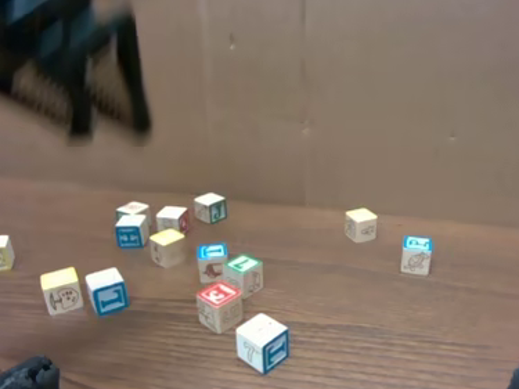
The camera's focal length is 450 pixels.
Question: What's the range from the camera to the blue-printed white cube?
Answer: 0.343 metres.

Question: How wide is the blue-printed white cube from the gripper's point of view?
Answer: 0.044 metres.

